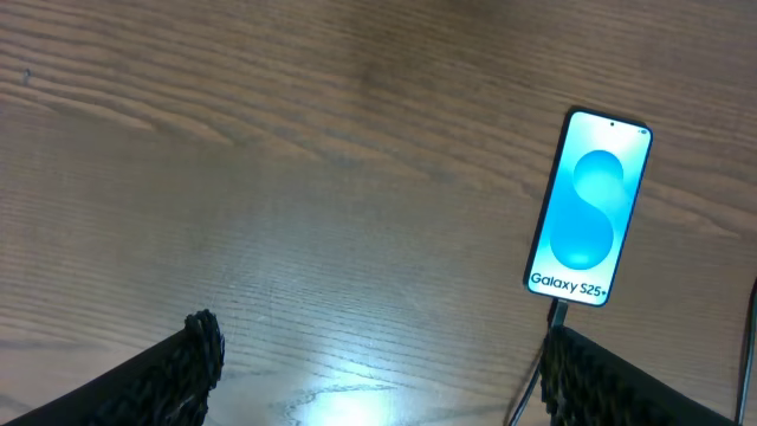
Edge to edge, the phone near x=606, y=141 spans 7.5 cm.
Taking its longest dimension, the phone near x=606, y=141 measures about 15.8 cm.
